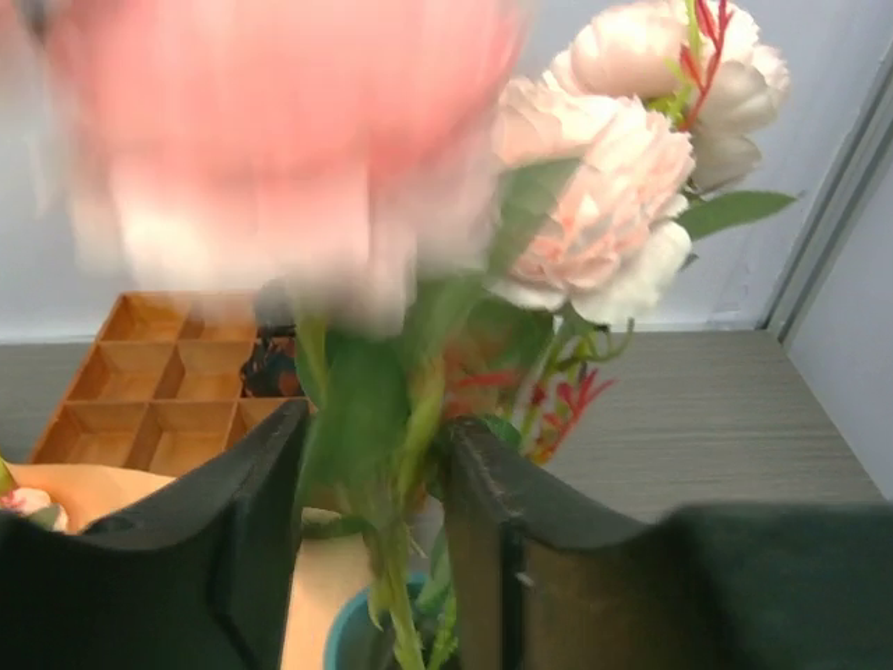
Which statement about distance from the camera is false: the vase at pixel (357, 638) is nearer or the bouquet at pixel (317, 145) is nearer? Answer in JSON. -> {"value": "the vase is nearer"}
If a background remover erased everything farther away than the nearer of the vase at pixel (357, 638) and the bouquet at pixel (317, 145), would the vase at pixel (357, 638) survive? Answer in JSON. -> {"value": "no"}
